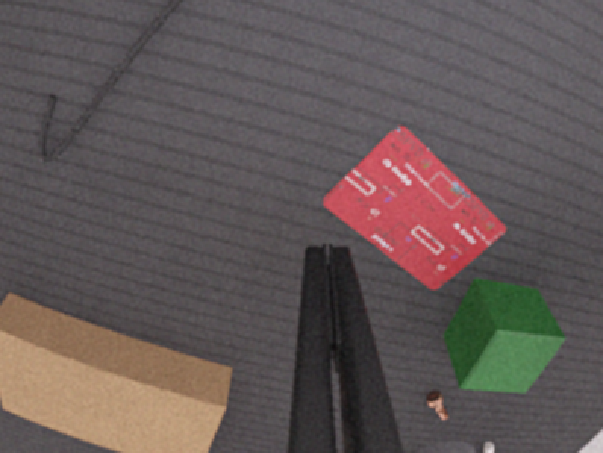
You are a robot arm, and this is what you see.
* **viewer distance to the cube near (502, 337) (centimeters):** 21.4
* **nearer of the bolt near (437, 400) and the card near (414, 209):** card
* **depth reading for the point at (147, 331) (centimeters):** 27.7
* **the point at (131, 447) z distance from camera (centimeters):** 29.5
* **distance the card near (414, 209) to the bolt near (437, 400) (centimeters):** 14.7
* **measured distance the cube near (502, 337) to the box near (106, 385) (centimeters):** 22.5
